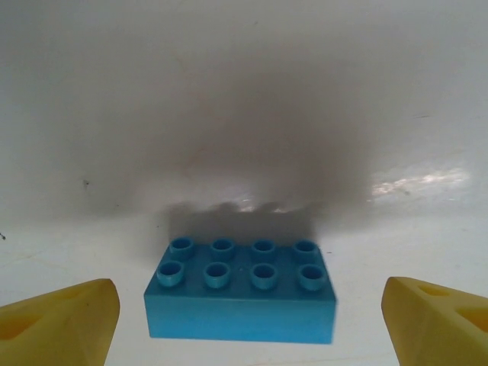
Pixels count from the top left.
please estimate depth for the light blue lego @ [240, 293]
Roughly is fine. 0.10 meters
